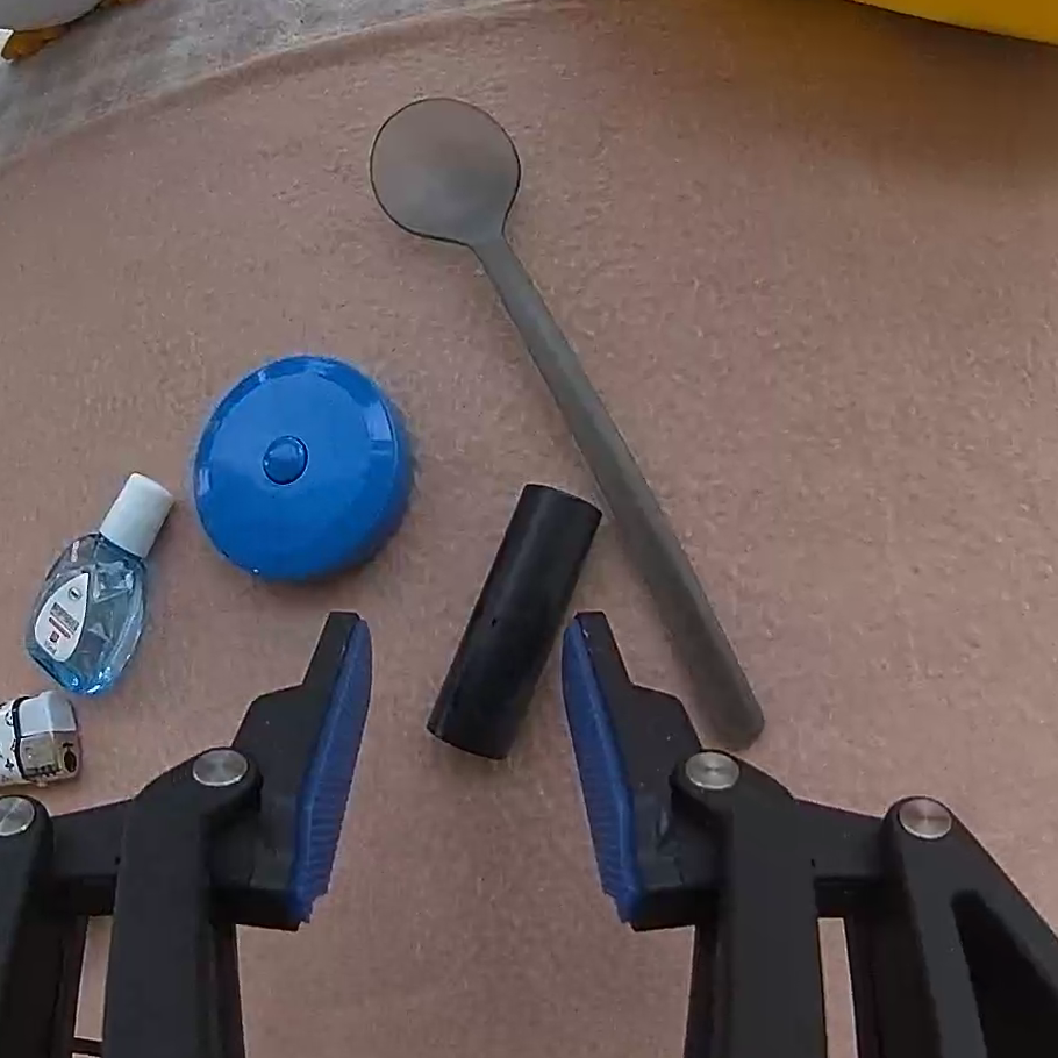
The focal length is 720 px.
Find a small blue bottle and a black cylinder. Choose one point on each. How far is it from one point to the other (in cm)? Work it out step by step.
Small blue bottle: at (95, 590), depth ≈ 15.1 cm
Black cylinder: at (516, 624), depth ≈ 12.9 cm
Offset across the image ≈ 9.6 cm
Depth offset = 15.1 - 12.9 = 2.2 cm
Total distance = √(offset across the image² + depth offset²) = √(9.6² + 2.2²) = 9.8 cm
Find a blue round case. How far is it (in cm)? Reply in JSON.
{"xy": [299, 470], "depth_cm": 14.9}
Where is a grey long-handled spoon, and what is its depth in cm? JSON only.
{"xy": [555, 363], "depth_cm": 15.2}
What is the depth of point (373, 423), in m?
0.149
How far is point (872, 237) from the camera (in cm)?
14.7
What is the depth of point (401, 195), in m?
0.173
